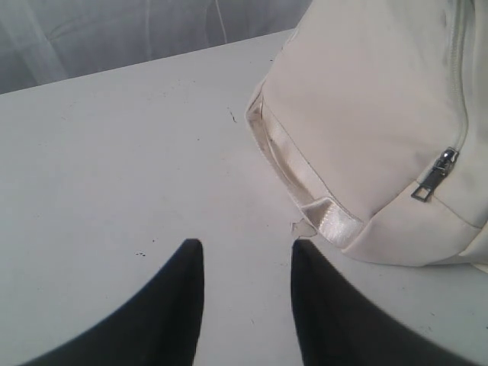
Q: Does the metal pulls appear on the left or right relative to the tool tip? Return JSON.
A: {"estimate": "right"}
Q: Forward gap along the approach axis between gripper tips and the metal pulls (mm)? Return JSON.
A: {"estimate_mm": 128}
